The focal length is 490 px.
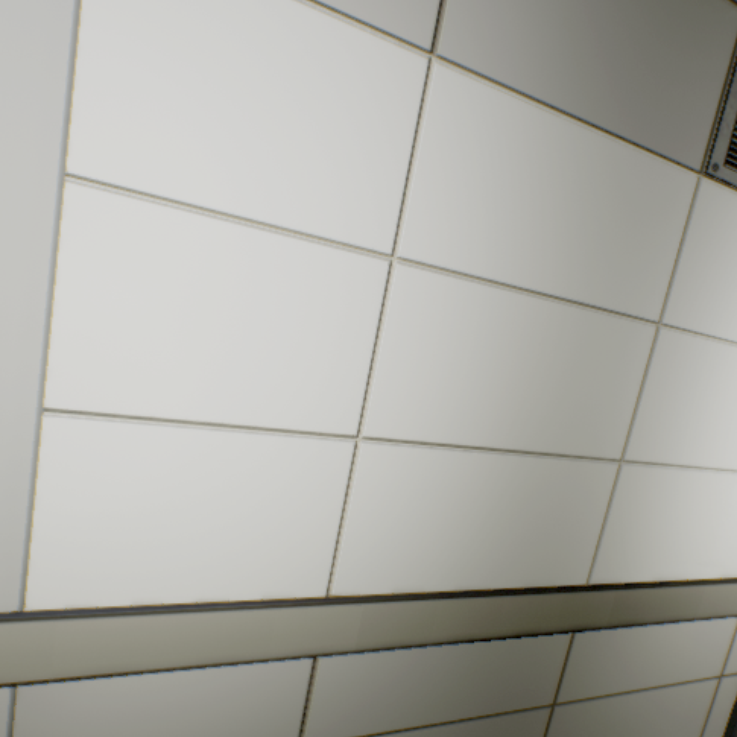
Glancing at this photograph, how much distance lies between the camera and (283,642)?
1.34 meters

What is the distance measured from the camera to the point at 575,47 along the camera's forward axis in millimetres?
1347

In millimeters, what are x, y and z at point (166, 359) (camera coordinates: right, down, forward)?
(-468, -19, 1172)

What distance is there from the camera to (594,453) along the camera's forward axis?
5.37ft

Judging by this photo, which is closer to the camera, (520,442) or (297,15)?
(297,15)

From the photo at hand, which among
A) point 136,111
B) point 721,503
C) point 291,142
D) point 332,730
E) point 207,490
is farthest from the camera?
point 721,503

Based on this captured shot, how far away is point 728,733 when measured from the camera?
221cm

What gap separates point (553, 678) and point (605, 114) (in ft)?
6.46

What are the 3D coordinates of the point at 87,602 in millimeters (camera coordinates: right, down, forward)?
(-681, 573, 1213)

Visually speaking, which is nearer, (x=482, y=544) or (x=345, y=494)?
(x=345, y=494)

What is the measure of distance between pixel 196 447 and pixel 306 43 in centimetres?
98

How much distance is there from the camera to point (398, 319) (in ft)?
4.36

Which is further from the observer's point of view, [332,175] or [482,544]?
[482,544]

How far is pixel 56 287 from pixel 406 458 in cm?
94

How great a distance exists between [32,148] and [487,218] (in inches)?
41.0

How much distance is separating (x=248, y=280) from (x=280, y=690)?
1.18 m

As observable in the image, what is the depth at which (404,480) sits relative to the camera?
4.67 feet

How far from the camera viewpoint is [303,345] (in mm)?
1263

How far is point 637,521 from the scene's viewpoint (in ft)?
5.79

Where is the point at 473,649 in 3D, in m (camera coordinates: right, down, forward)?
(0.37, 0.97, 1.63)

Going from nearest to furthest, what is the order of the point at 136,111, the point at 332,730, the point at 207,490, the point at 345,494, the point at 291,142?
the point at 136,111 < the point at 291,142 < the point at 207,490 < the point at 345,494 < the point at 332,730

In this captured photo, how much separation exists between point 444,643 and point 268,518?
728 millimetres

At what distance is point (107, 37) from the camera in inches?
40.8
